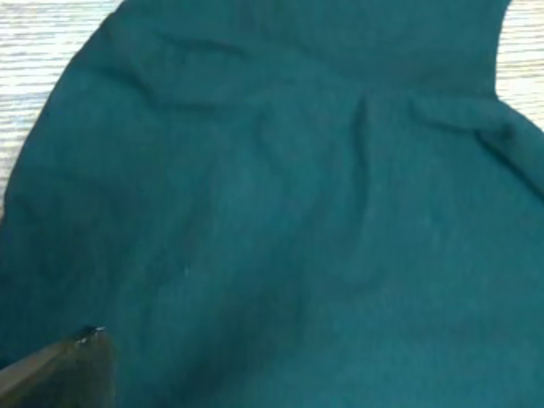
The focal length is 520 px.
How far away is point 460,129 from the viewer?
27.8 cm

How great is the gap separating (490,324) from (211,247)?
0.513ft

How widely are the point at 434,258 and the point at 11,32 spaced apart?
9.13 inches

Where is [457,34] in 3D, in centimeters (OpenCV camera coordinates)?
(10.6, -9.8, 28.1)

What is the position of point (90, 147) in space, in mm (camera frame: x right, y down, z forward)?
(-81, -26, 247)

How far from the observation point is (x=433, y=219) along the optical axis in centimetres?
27.4

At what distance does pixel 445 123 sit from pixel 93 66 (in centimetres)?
18.2

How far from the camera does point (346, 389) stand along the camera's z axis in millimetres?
260

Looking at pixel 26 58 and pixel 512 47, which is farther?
pixel 512 47

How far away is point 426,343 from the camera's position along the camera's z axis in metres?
0.268

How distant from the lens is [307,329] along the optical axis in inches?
10.19

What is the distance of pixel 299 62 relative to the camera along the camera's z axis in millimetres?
266

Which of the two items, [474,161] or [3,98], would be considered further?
[474,161]

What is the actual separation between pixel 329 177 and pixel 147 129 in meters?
0.091

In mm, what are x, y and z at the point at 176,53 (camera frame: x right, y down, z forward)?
(-45, -73, 256)

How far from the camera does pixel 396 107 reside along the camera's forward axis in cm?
27.4

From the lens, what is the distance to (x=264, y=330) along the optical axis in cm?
25.5

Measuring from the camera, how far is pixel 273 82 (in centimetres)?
26.3

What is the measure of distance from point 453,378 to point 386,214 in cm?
9.4

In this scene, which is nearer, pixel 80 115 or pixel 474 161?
pixel 80 115

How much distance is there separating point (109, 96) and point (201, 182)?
0.189 ft
